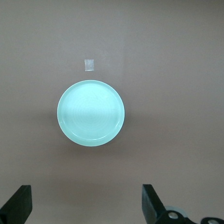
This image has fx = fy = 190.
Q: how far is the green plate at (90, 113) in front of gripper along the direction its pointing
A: 367 millimeters
